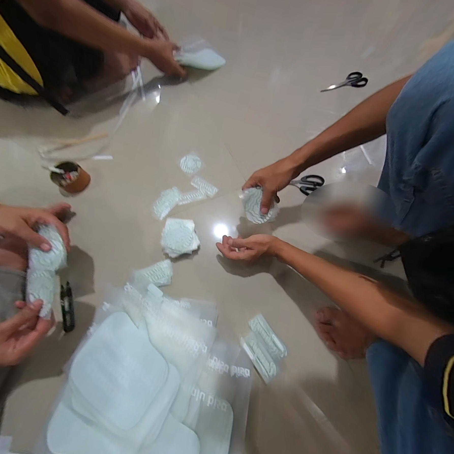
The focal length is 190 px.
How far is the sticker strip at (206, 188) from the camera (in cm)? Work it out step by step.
Opposite edges: (192, 178), (216, 194)
Real span ~ 8.9 cm
Span in the image = sqrt((216 - 192)**2 + (194 - 178)**2) = 29 px
Depth = focal length * real span / span in the image = 190 * 8.9 / 29 = 58.3 cm
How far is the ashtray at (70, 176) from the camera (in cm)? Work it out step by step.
Opposite edges: (56, 165), (84, 190)
Real span ~ 11.3 cm
Span in the image = sqrt((84 - 56)**2 + (190 - 165)**2) = 38 px
Depth = focal length * real span / span in the image = 190 * 11.3 / 38 = 56.5 cm
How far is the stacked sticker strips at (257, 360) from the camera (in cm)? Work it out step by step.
Opposite edges: (246, 334), (273, 378)
Real span ~ 11.6 cm
Span in the image = sqrt((273 - 246)**2 + (378 - 334)**2) = 52 px
Depth = focal length * real span / span in the image = 190 * 11.6 / 52 = 42.4 cm
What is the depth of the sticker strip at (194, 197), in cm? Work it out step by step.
Opposite edges: (177, 202), (206, 195)
Real span ~ 9.0 cm
Span in the image = sqrt((206 - 177)**2 + (202 - 195)**2) = 30 px
Depth = focal length * real span / span in the image = 190 * 9.0 / 30 = 57.0 cm
